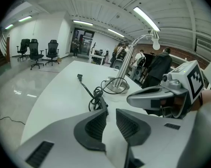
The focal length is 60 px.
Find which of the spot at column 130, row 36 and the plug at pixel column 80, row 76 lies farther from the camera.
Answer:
The spot at column 130, row 36.
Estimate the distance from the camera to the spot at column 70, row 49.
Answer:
157.4 inches.
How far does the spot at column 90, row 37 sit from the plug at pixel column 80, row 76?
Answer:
215.4 inches.
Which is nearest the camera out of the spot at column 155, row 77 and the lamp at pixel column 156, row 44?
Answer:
The lamp at pixel column 156, row 44.
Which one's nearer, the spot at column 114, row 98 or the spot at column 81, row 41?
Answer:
The spot at column 114, row 98.
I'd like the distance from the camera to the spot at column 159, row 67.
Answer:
36.9 inches.
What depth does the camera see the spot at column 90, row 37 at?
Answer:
152.9 inches.
